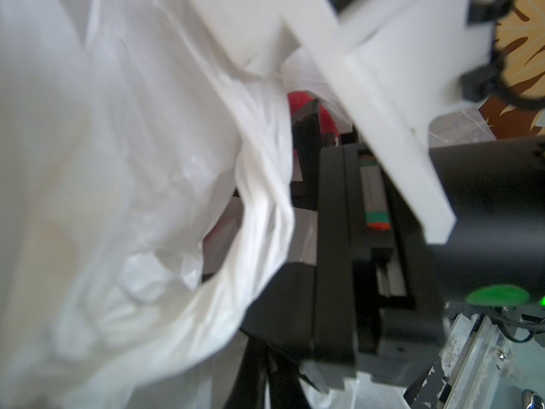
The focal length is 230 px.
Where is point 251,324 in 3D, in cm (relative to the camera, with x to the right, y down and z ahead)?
(-0.6, 3.1, 6.4)

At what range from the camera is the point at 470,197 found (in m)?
0.070

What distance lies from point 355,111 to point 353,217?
2.9 cm

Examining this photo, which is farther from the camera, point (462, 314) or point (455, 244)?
point (462, 314)

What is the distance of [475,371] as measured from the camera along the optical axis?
238mm

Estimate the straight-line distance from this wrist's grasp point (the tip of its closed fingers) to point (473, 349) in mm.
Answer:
279

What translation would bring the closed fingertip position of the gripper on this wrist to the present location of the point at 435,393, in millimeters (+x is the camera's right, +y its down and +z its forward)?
(146, 106, 112)

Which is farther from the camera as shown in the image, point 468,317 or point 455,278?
point 468,317

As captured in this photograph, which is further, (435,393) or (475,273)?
(435,393)

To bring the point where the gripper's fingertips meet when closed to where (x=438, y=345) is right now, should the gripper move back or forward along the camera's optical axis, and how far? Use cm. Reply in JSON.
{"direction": "back", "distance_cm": 4.7}

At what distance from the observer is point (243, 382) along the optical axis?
6.3cm

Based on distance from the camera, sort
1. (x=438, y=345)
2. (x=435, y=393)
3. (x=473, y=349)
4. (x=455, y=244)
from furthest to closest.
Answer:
1. (x=473, y=349)
2. (x=435, y=393)
3. (x=455, y=244)
4. (x=438, y=345)

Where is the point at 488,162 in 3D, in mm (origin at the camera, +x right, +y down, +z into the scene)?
(68, -12, 74)

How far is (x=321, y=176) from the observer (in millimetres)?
76

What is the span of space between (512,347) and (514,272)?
0.324 meters

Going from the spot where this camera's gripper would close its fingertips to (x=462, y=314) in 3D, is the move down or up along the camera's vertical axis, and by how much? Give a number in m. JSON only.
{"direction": "down", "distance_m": 0.064}

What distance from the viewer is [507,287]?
0.231 ft

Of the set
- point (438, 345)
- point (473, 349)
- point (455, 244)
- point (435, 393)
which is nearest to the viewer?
point (438, 345)

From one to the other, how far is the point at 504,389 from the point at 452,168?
0.316 m

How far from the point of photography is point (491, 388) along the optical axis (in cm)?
23.9

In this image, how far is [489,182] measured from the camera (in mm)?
70

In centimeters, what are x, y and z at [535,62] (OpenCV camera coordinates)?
(49.8, -25.3, 44.9)

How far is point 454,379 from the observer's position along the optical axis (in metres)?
0.224

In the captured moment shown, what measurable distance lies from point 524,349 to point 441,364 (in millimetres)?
156

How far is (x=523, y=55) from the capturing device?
0.457 meters

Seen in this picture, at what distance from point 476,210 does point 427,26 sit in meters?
0.049

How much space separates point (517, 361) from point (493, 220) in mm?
339
